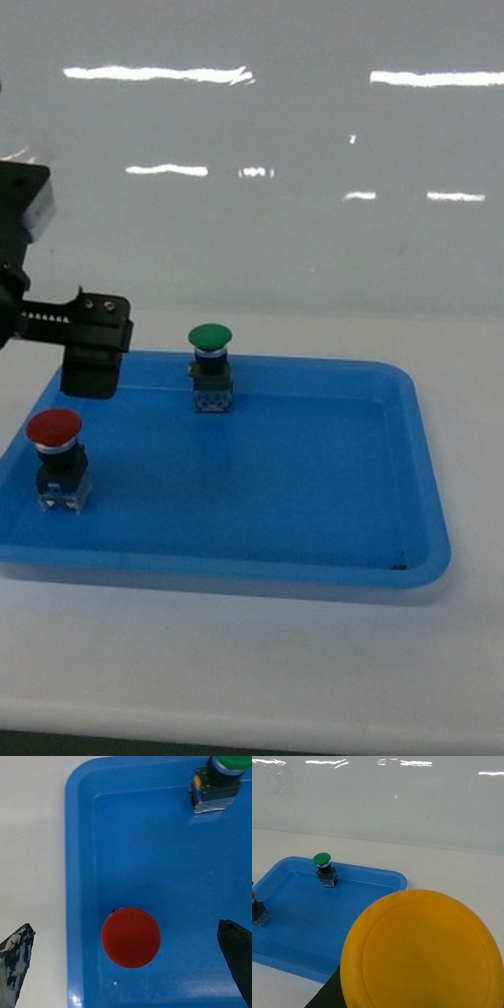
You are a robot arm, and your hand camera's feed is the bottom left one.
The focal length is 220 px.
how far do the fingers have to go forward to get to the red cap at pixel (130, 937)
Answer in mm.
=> The red cap at pixel (130, 937): 29 millimeters.
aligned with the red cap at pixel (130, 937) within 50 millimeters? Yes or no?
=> yes
